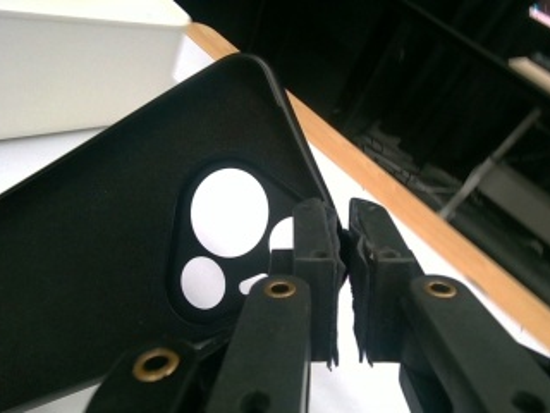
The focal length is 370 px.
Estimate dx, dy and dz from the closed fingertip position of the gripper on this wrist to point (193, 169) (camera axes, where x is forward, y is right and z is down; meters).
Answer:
(0.002, -0.042, -0.020)

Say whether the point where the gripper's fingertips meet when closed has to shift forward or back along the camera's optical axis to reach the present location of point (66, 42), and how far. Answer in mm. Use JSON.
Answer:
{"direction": "forward", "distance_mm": 136}

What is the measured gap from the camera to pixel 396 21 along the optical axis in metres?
1.29

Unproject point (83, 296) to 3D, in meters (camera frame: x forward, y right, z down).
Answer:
(0.129, -0.064, 0.030)

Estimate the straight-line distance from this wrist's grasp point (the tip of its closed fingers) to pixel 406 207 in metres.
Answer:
0.35

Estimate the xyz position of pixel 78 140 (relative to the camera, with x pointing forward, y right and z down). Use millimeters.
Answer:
(300, -152, -51)

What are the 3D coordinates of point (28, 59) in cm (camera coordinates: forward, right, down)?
(24.2, -15.2, -9.1)

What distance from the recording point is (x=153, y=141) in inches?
4.46

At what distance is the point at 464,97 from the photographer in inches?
69.53

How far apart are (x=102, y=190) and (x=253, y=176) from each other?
0.161ft

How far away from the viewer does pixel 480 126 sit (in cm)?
177.0

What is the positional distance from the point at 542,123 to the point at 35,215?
165.7 centimetres

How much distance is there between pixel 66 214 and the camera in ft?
0.42

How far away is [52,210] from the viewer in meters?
0.13

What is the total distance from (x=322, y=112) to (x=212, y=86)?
156.2cm

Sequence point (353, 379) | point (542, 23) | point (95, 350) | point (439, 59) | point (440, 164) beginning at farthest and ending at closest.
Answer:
point (440, 164) > point (439, 59) > point (542, 23) > point (353, 379) > point (95, 350)

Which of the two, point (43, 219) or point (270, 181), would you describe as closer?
point (270, 181)

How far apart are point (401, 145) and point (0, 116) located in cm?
205.3

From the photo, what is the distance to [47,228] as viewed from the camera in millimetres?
133

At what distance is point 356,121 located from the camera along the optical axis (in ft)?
5.38

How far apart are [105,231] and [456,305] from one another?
0.346 ft

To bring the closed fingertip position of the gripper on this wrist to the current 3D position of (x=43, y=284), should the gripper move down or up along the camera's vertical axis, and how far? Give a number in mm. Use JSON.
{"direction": "down", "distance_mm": 19}

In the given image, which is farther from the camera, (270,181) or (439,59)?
(439,59)

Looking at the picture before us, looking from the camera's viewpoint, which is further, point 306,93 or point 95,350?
point 306,93

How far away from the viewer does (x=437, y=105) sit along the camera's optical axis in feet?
6.14

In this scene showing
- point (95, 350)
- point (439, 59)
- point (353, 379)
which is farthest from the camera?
point (439, 59)
